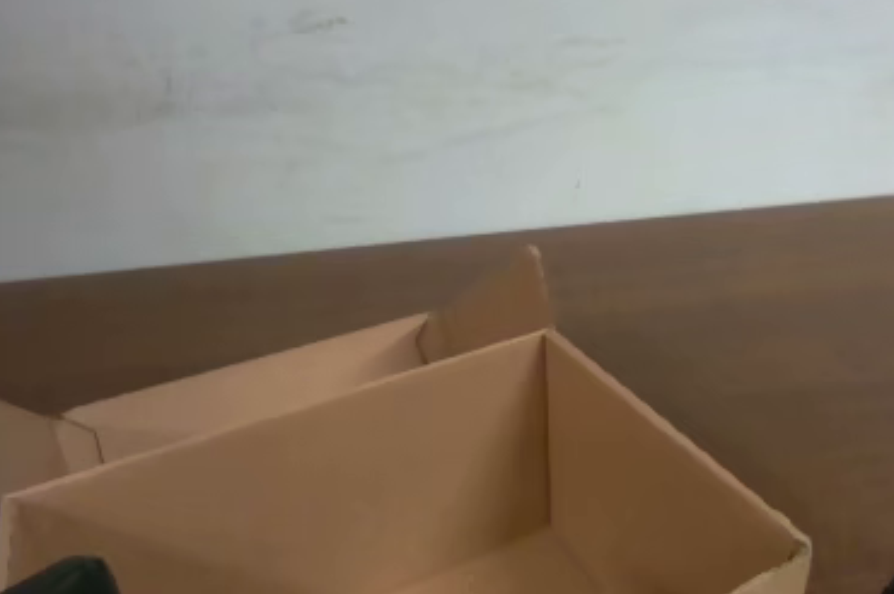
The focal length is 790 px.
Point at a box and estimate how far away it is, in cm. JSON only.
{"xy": [438, 556], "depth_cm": 32.8}
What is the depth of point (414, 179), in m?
0.613
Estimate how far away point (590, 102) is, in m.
0.601
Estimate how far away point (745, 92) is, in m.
0.612
